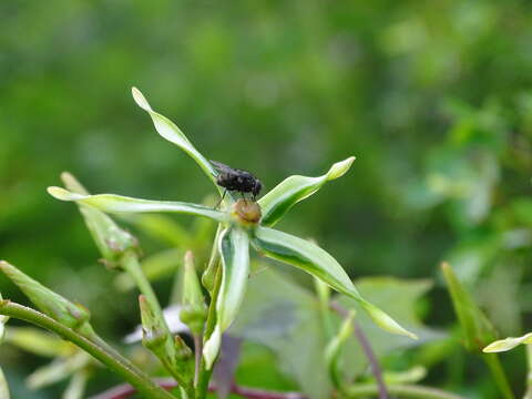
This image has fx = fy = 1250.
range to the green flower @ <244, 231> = 0.129 m.
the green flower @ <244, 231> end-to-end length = 0.040 m.
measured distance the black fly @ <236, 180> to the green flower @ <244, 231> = 0.008 m.
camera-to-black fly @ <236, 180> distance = 0.134 m.
